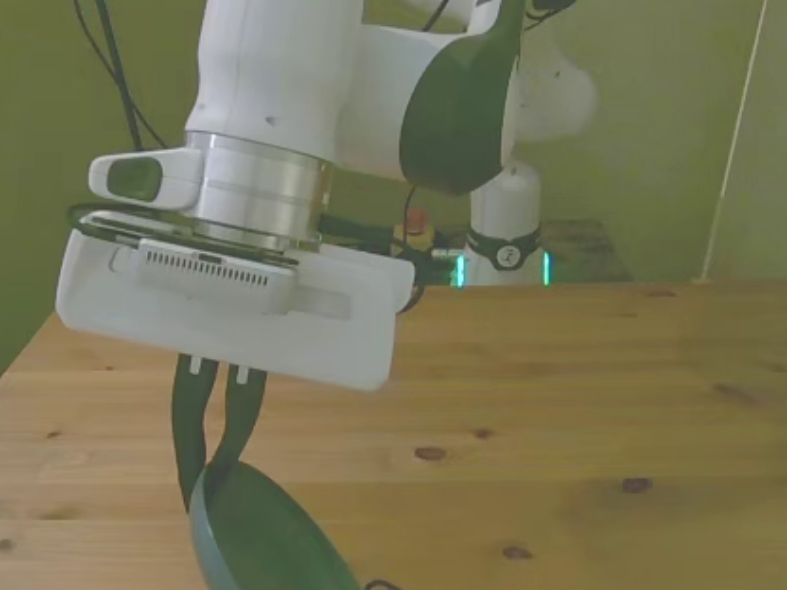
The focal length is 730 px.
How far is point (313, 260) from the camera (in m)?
0.418
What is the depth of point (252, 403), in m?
0.439
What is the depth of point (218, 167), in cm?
38.9
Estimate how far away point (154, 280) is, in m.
0.424
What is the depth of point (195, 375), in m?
0.438
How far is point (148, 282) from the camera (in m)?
0.424
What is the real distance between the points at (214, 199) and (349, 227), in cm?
7.8
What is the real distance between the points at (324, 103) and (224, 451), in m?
0.211
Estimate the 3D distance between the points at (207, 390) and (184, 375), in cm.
1.8
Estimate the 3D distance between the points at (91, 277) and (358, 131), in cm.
18.3
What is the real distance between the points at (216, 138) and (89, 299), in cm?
12.4
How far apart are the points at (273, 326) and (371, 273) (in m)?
0.065
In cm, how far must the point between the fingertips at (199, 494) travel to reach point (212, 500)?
1.6
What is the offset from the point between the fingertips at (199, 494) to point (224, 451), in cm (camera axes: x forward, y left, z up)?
-1.6, -1.9, 3.0
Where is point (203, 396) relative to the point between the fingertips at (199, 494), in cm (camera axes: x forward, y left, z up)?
-1.8, -0.7, 6.3
